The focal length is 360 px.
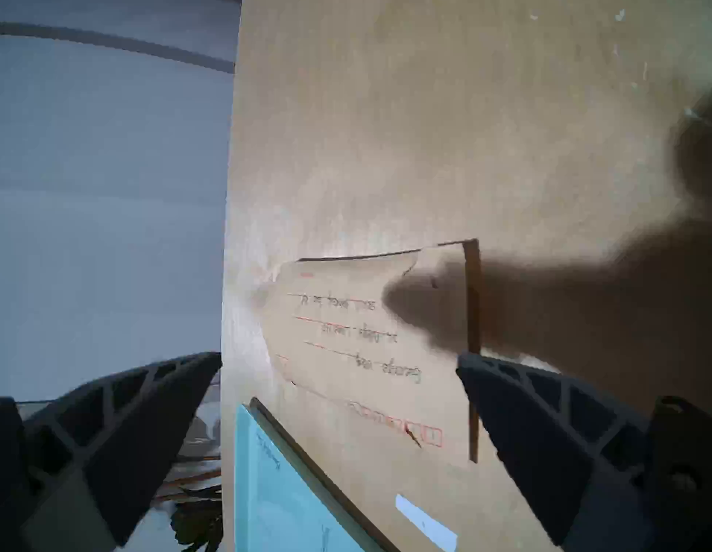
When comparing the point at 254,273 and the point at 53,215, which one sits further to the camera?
the point at 53,215

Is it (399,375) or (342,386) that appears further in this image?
(342,386)

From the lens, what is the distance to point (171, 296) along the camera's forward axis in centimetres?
139.7

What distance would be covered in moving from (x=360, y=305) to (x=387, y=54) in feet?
0.491

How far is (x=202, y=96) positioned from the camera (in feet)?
4.114

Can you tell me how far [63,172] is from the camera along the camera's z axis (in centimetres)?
101.5

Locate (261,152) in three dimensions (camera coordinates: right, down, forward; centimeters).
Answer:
(-9.7, -12.7, 35.4)

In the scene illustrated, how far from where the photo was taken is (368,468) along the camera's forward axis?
22.0cm

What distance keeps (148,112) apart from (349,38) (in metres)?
1.250

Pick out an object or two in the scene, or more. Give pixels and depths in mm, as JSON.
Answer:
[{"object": "brown kraft envelope", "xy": [363, 338], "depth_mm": 186}]

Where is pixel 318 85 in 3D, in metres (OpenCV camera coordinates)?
(-0.029, -0.148, 0.263)

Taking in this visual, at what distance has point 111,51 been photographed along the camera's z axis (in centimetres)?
104.3

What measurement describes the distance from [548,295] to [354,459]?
16.7 cm

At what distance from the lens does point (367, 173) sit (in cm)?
21.7

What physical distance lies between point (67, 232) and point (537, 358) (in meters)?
1.530

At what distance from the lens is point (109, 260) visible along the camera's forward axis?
1250 millimetres

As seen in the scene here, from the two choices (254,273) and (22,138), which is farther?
(22,138)

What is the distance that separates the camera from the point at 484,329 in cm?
15.4
